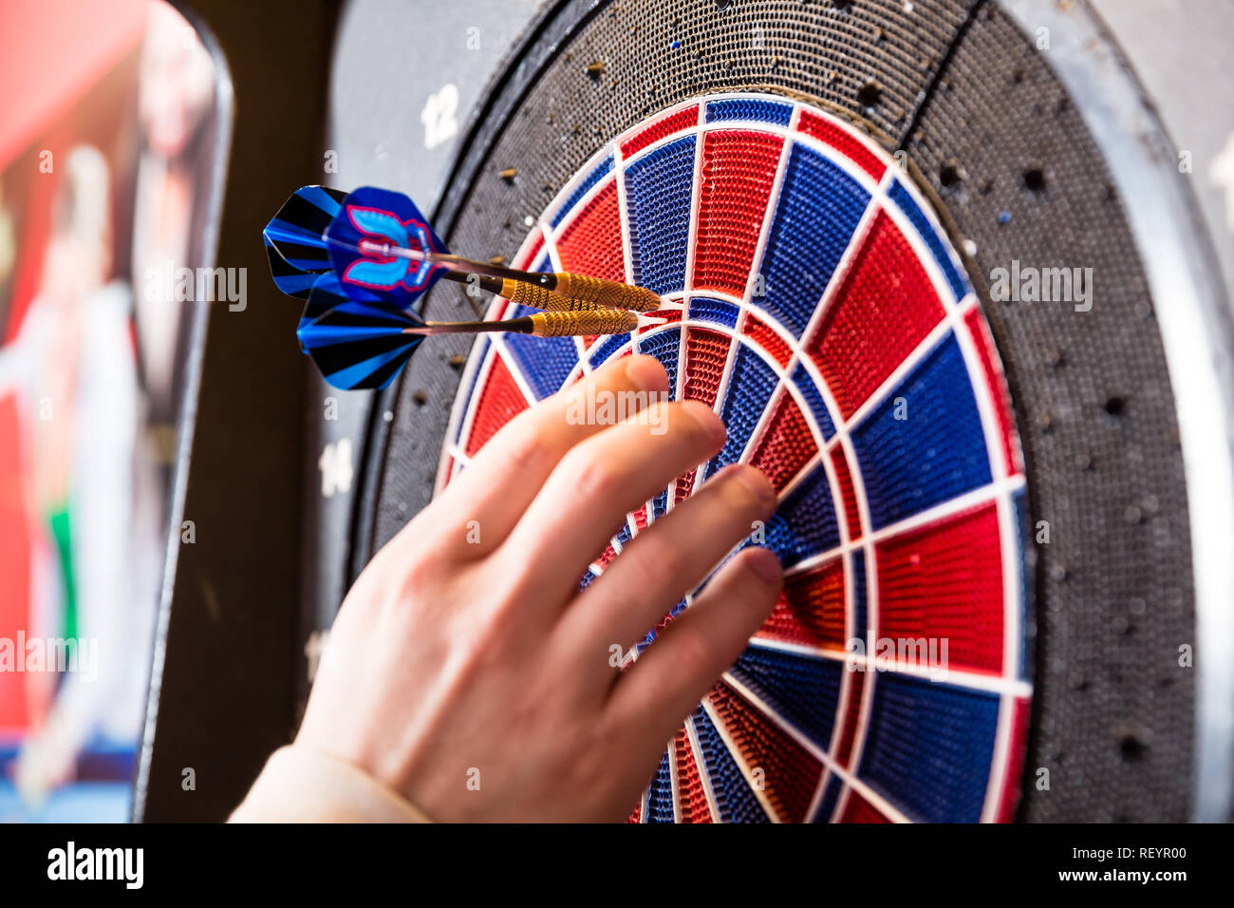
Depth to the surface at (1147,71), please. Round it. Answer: It's 42 centimeters away.
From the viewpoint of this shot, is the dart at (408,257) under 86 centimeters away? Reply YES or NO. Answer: YES
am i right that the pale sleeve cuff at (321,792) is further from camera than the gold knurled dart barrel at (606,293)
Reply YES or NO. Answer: NO
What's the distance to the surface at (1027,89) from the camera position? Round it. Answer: Somewhere near 44 centimeters.
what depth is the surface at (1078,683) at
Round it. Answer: Depth: 42 centimeters.
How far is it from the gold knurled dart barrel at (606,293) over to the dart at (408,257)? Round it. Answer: Best guess: 8 centimeters.
